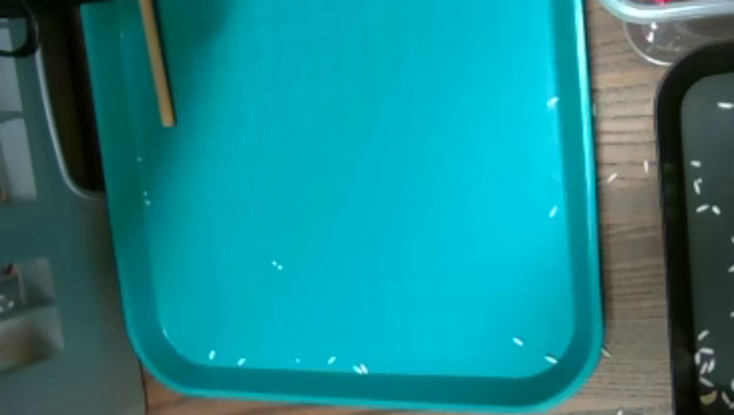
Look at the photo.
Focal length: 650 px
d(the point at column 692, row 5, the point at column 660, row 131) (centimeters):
10.8
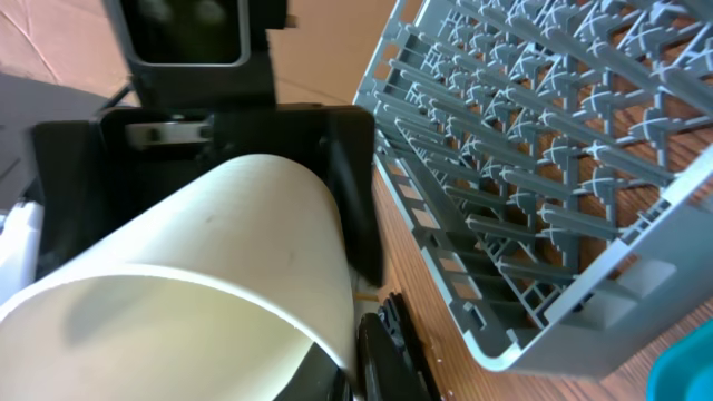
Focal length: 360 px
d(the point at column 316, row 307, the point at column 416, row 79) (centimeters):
51.3
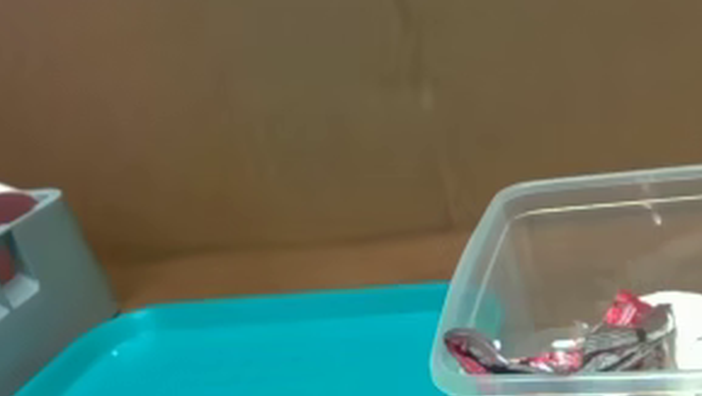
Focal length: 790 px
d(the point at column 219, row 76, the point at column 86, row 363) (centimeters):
23.6
